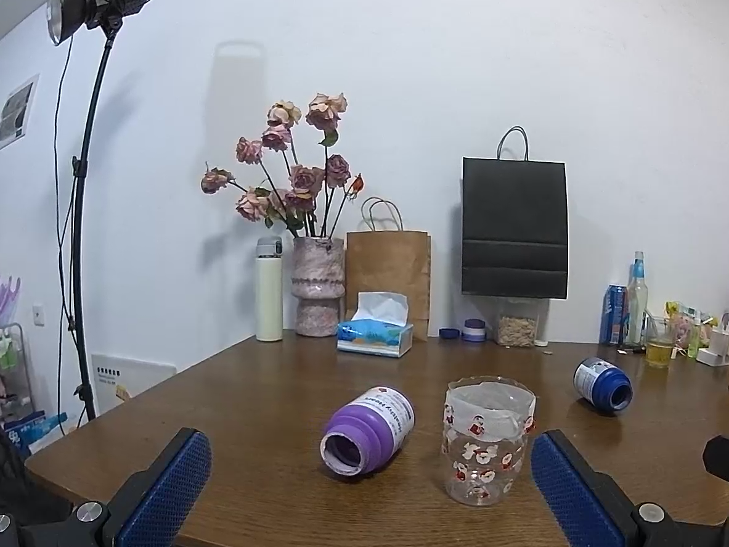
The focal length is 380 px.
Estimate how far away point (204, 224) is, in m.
1.015
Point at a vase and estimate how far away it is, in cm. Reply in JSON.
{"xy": [317, 286], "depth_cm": 87.7}
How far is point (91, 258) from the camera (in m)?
1.080
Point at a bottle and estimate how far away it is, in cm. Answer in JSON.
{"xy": [368, 439], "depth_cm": 30.0}
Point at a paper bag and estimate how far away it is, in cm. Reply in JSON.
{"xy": [390, 274], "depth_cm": 91.2}
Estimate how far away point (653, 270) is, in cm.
87.3
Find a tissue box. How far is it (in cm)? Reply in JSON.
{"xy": [375, 335], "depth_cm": 73.9}
